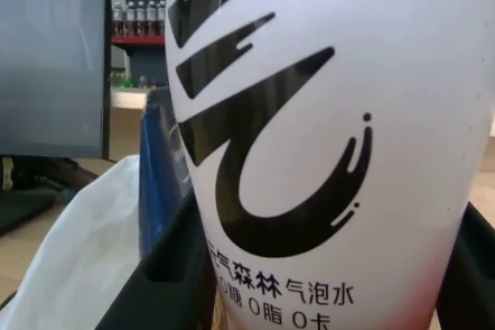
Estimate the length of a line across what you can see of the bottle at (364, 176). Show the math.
Actual size ≈ 5.6 cm
Edges: (190, 176), (473, 176)
Size in the image = 473 - 190 = 283 px
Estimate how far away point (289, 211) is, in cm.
6.5
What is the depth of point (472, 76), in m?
0.059
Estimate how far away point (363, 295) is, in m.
0.074
